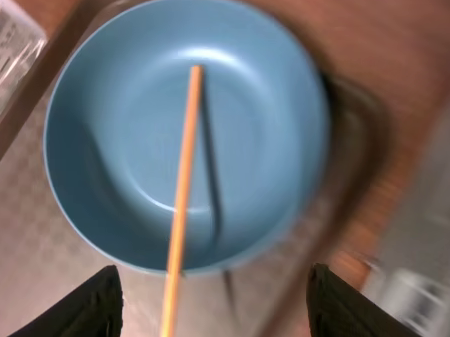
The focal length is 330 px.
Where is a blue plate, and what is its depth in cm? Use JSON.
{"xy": [117, 103], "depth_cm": 27.8}
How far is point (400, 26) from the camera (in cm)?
26.1
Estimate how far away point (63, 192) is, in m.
0.24
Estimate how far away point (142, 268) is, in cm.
21.3
